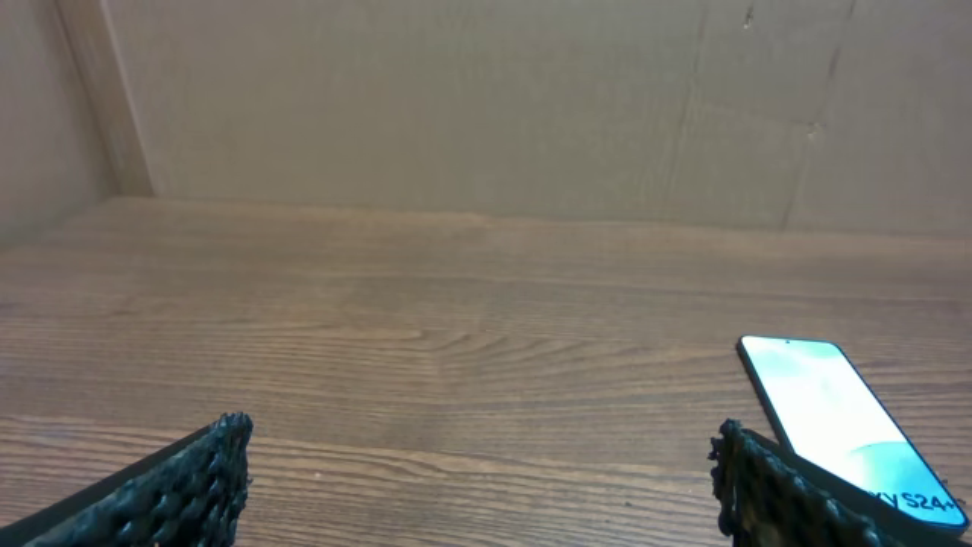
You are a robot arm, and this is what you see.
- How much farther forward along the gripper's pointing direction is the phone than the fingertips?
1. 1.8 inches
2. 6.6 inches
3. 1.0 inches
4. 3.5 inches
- 2. 6.6 inches
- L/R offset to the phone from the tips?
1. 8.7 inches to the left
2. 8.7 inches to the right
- 2. 8.7 inches to the right
